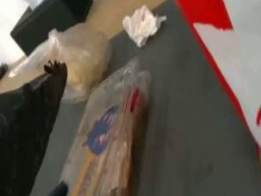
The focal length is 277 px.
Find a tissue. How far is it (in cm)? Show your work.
Position in the image: (142, 24)
Opposite edges: (133, 13), (154, 34)
Apparent span = sqrt((154 - 133)^2 + (34 - 13)^2) = 30 px
Real span: about 5.0 cm
Distance = focal length * real span / apparent span = 277 * 5.0 / 30 = 46.2 cm
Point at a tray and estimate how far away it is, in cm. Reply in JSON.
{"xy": [203, 164], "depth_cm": 27.4}
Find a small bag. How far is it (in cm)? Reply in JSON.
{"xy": [79, 58], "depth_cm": 45.4}
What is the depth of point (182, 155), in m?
0.30
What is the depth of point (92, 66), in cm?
47.1
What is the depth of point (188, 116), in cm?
32.4
